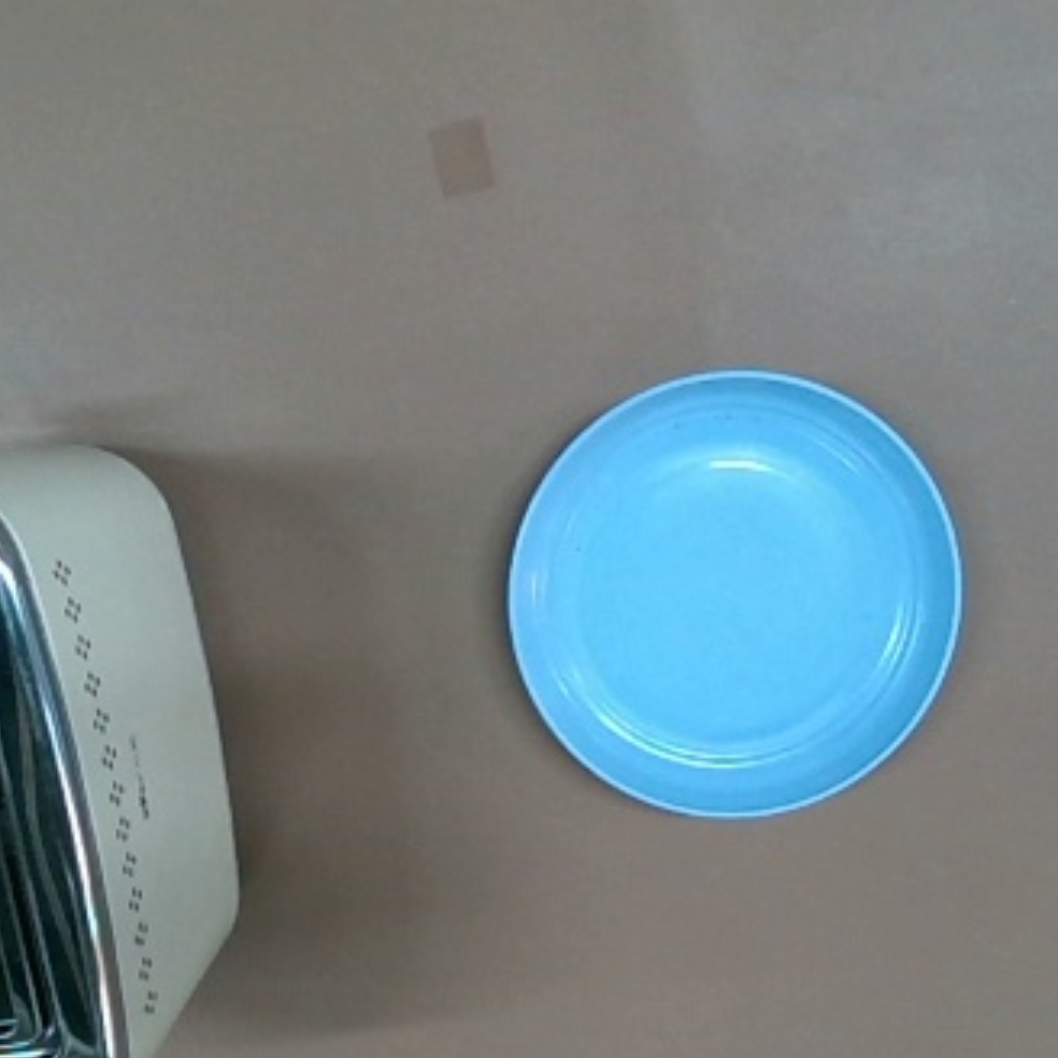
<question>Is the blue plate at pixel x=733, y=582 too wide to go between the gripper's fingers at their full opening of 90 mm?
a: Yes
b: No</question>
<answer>a: Yes</answer>
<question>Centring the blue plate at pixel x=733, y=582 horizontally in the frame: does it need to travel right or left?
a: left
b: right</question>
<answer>a: left</answer>
